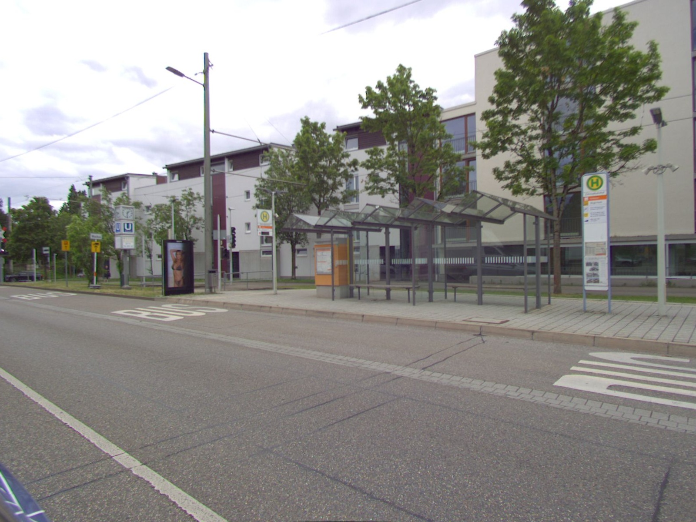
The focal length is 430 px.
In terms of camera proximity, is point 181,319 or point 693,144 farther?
point 693,144

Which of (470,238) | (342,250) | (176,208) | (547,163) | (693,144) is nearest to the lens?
(342,250)

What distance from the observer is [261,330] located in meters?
9.99

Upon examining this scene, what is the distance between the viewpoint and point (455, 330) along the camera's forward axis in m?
8.88

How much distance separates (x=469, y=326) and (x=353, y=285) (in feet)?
20.2

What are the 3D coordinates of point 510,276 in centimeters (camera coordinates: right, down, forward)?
(896, 84, 2409)

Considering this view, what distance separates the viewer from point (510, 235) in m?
25.2

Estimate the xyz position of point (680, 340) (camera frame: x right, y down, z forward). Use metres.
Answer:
(5.11, 1.19, 6.73)

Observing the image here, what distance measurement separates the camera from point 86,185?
50.1 m

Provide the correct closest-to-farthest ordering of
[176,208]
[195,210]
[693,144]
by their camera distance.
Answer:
[693,144] < [176,208] < [195,210]

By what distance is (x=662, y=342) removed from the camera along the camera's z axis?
6.66 m

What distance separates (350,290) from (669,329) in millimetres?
8810

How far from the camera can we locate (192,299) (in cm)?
1634

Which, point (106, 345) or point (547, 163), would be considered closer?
point (106, 345)

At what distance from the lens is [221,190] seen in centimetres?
3905

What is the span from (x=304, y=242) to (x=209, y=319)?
23.1 m

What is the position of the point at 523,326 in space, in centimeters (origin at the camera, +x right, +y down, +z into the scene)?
(339, 122, 842)

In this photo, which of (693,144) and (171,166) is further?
(171,166)

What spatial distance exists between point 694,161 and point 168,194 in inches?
1600

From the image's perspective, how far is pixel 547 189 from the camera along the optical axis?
20.0 metres

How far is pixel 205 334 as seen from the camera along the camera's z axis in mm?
9788

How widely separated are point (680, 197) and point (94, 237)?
30.1 m

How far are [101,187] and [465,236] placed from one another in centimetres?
4146
